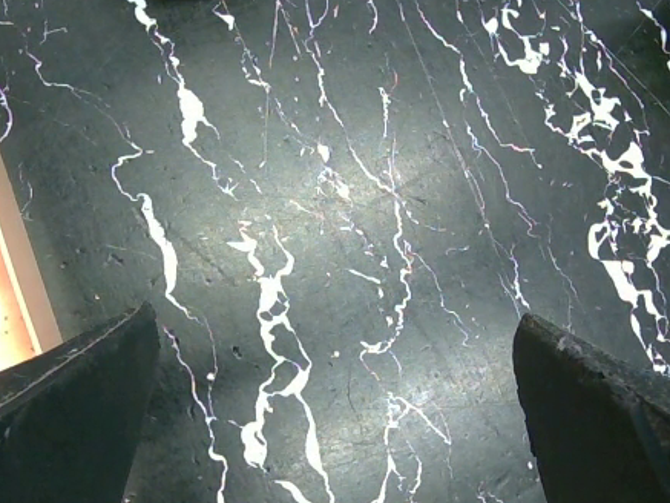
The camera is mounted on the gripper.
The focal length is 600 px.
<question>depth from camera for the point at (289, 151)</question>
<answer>0.303 metres from the camera.</answer>
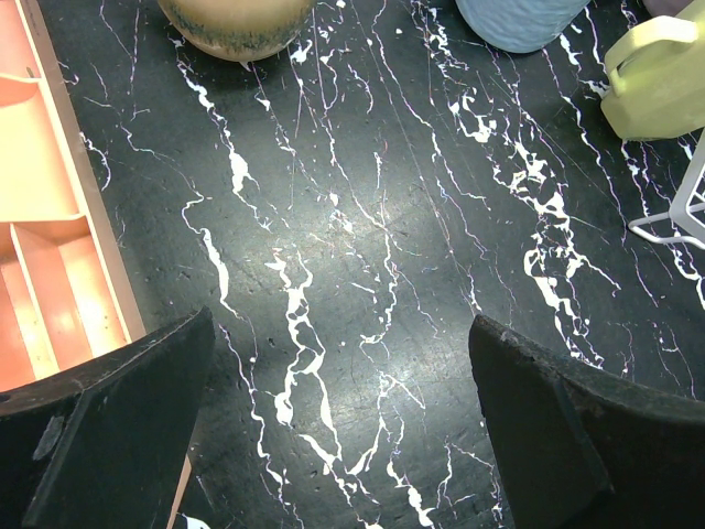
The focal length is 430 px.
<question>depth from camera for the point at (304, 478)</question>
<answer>0.281 metres from the camera.</answer>
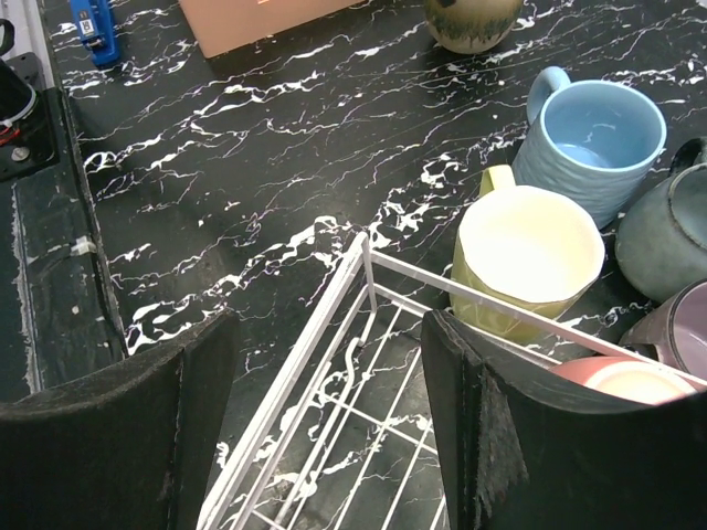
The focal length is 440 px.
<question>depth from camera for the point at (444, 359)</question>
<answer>0.118 metres from the camera.</answer>
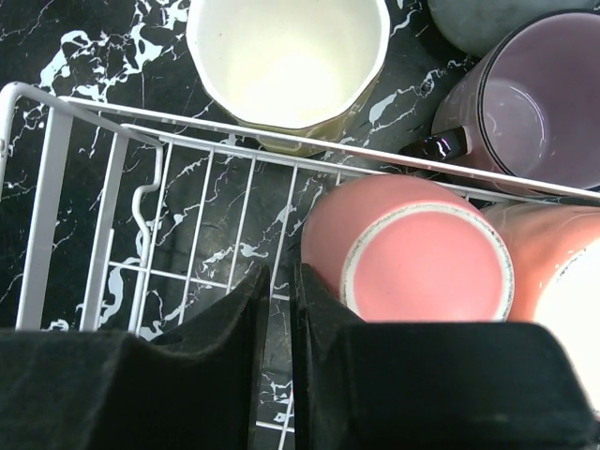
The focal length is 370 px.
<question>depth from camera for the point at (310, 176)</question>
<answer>0.265 metres from the camera.</answer>
